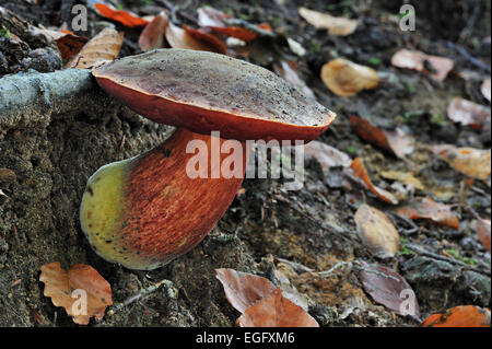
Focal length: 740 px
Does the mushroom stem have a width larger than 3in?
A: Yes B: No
B
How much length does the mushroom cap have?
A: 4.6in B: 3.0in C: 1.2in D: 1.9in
A
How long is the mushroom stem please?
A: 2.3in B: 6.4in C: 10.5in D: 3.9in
D
